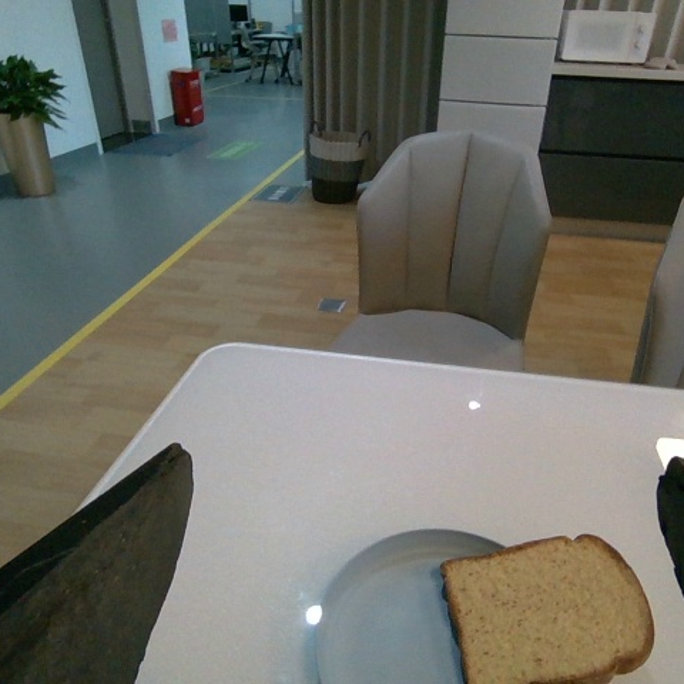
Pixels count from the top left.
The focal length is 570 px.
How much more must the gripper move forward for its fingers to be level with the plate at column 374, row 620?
Around 20.4 cm forward.

